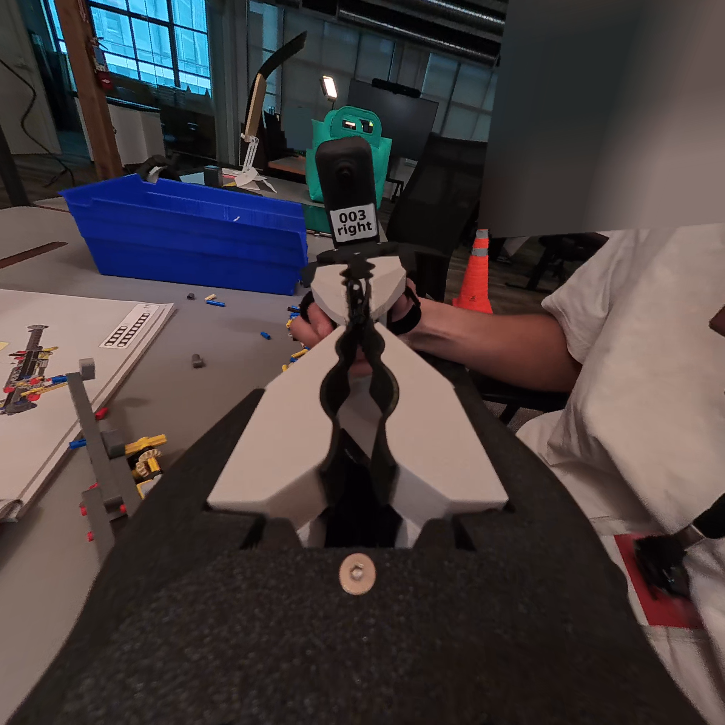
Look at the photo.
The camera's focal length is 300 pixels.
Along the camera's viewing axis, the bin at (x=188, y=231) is 15.7 in out.
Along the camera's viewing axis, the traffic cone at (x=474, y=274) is 86.3 in out.
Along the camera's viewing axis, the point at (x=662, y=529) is 8.5 in out.
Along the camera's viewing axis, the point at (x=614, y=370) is 9.7 in out.
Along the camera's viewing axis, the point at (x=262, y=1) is 191.7 in out.
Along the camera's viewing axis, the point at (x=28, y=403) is 9.2 in out.
